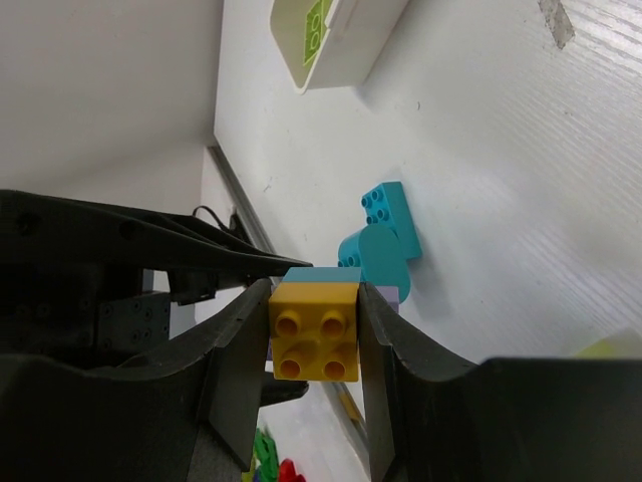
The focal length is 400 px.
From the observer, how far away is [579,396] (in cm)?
3.2

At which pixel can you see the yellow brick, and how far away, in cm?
[313, 351], 13.8 cm

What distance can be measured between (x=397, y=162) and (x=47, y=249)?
0.832 ft

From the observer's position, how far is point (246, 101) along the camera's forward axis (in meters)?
0.60

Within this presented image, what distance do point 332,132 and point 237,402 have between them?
0.34 m

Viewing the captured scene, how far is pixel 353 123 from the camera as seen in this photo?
0.37m

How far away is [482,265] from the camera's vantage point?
26.3cm

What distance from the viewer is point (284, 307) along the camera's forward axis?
13.5 centimetres

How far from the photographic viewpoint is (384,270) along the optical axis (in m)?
0.29

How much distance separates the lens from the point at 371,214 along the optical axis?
1.078 ft

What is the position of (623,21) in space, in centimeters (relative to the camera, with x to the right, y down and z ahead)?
(13.4, -9.9, 17.8)

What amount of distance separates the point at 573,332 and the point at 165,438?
0.740 feet

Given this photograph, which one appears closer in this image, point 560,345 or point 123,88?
point 560,345

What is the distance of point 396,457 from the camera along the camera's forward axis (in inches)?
2.62

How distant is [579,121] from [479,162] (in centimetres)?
6.4

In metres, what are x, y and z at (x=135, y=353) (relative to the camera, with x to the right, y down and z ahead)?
(-0.093, 0.055, 0.187)

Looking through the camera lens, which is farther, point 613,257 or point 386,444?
point 613,257
